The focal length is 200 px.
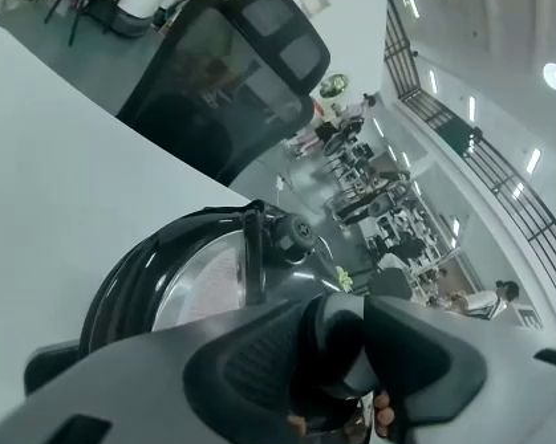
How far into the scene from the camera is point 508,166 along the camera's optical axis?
271.5 centimetres

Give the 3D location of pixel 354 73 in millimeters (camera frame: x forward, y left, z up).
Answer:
(2972, -1313, 2807)

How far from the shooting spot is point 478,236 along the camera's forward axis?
10.007 ft

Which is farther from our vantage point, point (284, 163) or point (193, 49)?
point (284, 163)

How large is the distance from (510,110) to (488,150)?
1479mm

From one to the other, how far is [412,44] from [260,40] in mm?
7155

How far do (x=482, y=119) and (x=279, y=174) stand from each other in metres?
6.01

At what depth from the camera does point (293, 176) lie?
313.9 cm

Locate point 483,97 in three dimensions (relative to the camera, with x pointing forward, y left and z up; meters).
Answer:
(3.055, -5.578, 3.493)

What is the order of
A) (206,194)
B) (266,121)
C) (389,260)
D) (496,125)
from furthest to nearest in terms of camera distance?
1. (496,125)
2. (389,260)
3. (266,121)
4. (206,194)

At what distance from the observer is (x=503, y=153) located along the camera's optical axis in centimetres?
296.6

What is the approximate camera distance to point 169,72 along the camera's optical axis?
19.19 inches

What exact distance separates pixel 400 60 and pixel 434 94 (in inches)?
68.77

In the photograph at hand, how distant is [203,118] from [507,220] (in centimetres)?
514.7

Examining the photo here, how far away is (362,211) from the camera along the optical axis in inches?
134.64

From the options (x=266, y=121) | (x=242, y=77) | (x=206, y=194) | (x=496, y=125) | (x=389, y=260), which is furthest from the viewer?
(x=496, y=125)

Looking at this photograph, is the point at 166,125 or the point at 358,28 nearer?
the point at 166,125

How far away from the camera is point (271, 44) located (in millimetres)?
472

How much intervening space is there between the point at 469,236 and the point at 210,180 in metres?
5.37

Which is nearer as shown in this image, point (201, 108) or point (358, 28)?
point (201, 108)

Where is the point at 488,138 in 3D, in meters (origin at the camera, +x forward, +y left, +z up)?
(3.267, -5.678, 2.241)

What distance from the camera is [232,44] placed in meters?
0.47

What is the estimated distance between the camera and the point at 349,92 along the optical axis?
331.9cm
